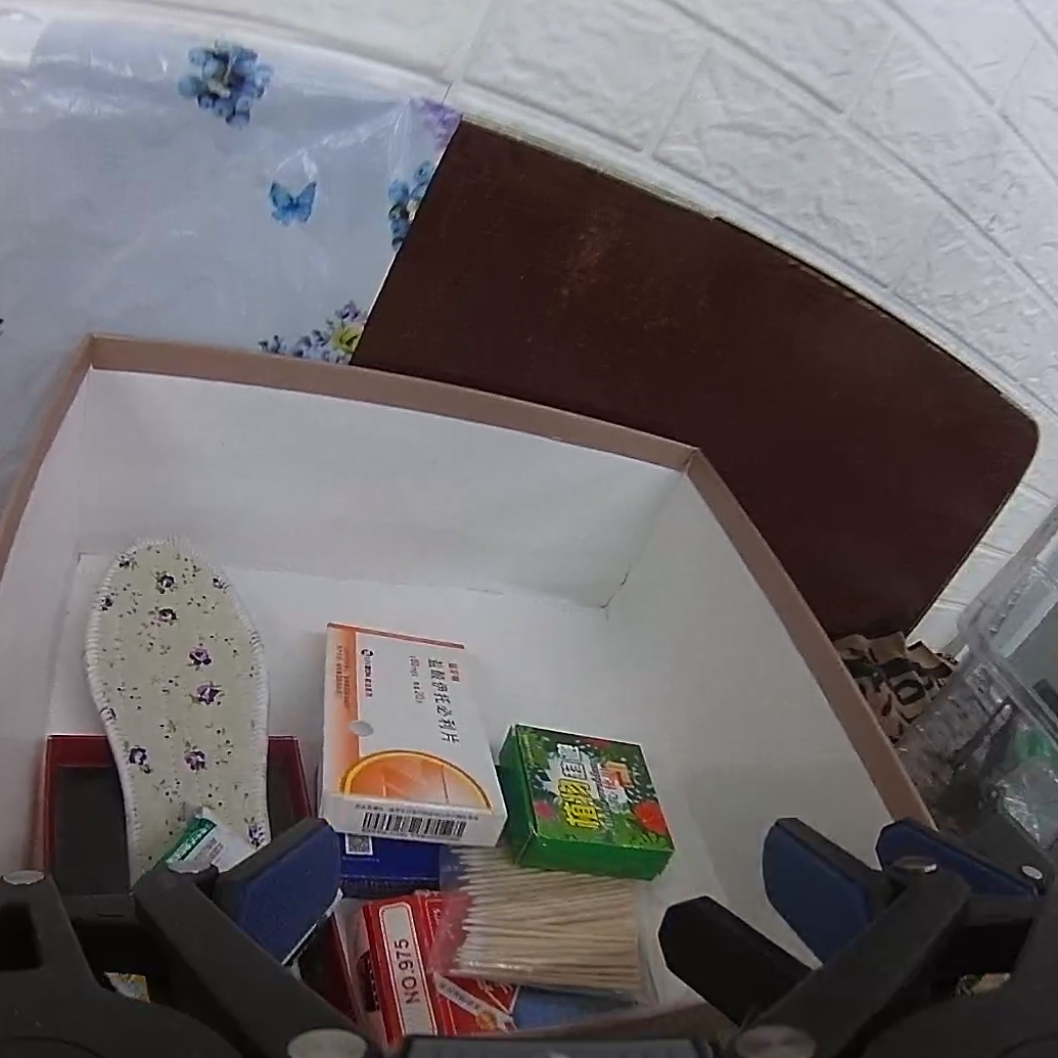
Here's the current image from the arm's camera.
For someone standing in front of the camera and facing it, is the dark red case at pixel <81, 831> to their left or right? Right
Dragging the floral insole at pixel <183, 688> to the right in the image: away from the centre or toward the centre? Toward the centre
